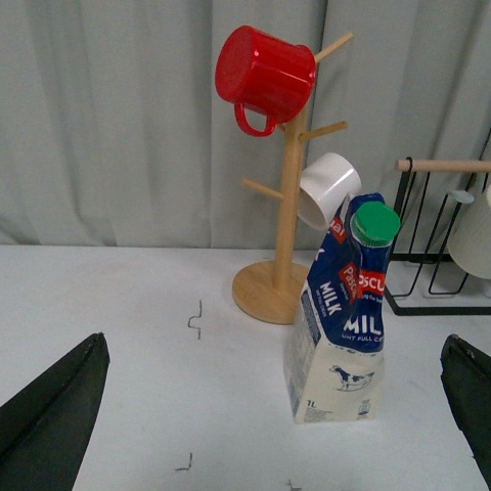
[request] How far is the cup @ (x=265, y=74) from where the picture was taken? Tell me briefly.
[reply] Depth: 0.349m.
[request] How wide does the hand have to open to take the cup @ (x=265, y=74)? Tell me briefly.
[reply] 0.090m
